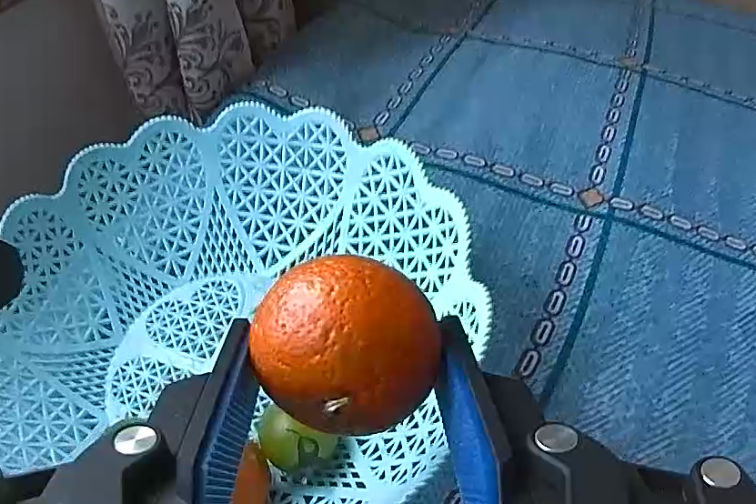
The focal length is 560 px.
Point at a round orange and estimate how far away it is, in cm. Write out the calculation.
Location: (343, 341)
Endpoints: (272, 284), (418, 404)
Size in the image = √((418 - 272)² + (404 - 284)²) = 189 px
Real size ≈ 3.6 cm
Depth = focal length × real size / size in the image = 560 × 3.6 / 189 = 10.7 cm
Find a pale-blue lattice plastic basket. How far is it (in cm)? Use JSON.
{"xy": [188, 209], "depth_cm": 26.4}
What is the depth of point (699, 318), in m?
0.20
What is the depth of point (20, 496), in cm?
6.4
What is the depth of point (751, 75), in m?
0.31
